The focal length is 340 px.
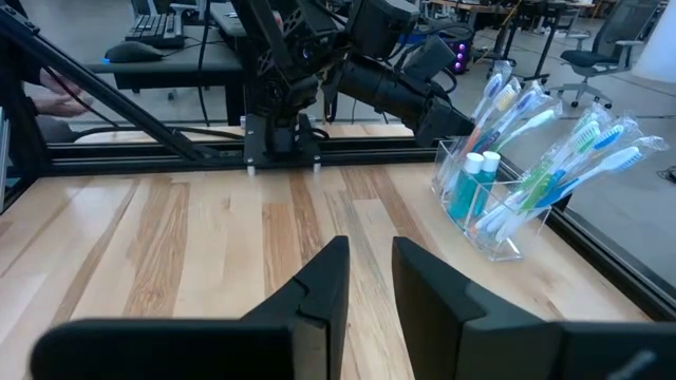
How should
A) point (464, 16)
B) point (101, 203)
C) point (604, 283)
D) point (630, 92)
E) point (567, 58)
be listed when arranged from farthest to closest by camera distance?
point (464, 16) → point (630, 92) → point (567, 58) → point (101, 203) → point (604, 283)

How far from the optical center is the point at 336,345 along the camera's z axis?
7.1cm

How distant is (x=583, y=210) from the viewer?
7.268ft

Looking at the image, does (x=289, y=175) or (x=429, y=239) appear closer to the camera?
(x=429, y=239)

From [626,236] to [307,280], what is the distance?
102.07 inches

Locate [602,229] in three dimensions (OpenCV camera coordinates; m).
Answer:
(1.603, 0.235, 2.064)

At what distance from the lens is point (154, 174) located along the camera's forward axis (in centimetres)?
53.4

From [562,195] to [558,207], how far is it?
164 millimetres

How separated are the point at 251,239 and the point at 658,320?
1.502 feet

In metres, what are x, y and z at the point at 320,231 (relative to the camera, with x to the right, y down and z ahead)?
(-0.024, 0.053, 0.448)

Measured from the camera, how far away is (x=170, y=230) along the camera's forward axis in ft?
1.406

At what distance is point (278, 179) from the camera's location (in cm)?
54.8

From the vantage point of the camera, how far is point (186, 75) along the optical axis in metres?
0.842

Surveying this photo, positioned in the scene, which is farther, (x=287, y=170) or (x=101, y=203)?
(x=287, y=170)

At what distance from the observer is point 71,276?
0.357 metres

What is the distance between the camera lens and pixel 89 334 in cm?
3.5

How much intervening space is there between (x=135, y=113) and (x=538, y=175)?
53.9cm
